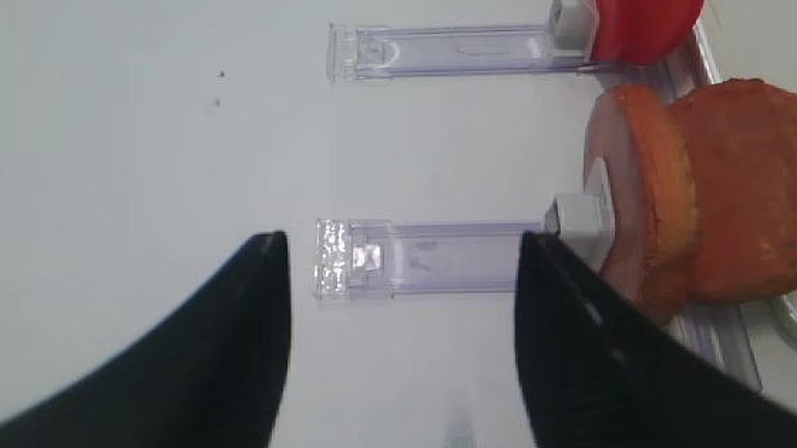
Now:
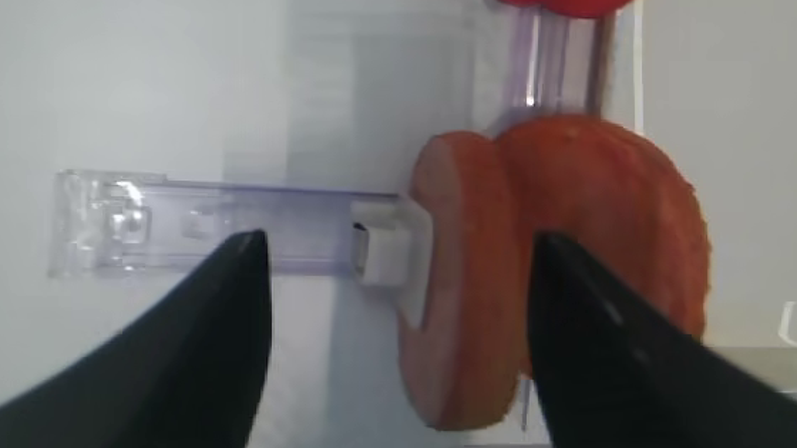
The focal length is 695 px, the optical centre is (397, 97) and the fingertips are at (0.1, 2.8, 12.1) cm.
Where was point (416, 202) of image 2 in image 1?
[591, 164]
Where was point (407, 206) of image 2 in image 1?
[585, 187]
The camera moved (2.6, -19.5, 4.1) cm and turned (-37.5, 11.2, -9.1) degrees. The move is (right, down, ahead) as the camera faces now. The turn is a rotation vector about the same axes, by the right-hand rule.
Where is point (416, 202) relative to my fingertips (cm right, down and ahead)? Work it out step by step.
Same point in image 1: (591, 164)
Lens distortion: small
Corrected for the turn = (591, 164) rotated by (37.5, -11.2, 9.1) degrees = (491, -304)
Shift in y = -304 − 202 = -506 px
Pixels from centre = -304 − 97 = -401 px
Depth = (focal length × move down − pixels from centre × move ahead) / shift = (695 × (-19.5) − (-401) × 4.1) / (-506) = (-13552.5 − (-1644.1)) / (-506) = -11908.4 / (-506) = 23.5 cm
Right of the camera = (x − centre x) × depth / focal length = (416 − 397) × 23.5 / 695 = 0.6 cm
Down from the camera = (y − centre y) × depth / focal length = (202 − 97) × 23.5 / 695 = 3.6 cm
From the fingertips = (right, down, depth) − fingertips = (0.6, 3.6, 23.5) − (0.1, 2.8, 12.1) = (0.5, 0.8, 11.4) cm
Would closing now pinch that exact spot? no
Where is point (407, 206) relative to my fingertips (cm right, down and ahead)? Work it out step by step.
Same point in image 1: (585, 187)
Lens distortion: small
Corrected for the turn = (585, 187) rotated by (37.5, -11.2, 9.1) degrees = (477, -278)
Shift in y = -278 − 206 = -484 px
Pixels from centre = -278 − 97 = -375 px
Depth = (focal length × move down − pixels from centre × move ahead) / shift = (695 × (-19.5) − (-375) × 4.1) / (-484) = (-13552.5 − (-1537.5)) / (-484) = -12015 / (-484) = 24.8 cm
Right of the camera = (x − centre x) × depth / focal length = (407 − 397) × 24.8 / 695 = 0.4 cm
Down from the camera = (y − centre y) × depth / focal length = (206 − 97) × 24.8 / 695 = 3.9 cm
From the fingertips = (right, down, depth) − fingertips = (0.4, 3.9, 24.8) − (0.1, 2.8, 12.1) = (0.3, 1.1, 12.7) cm
Would closing now pinch that exact spot? no
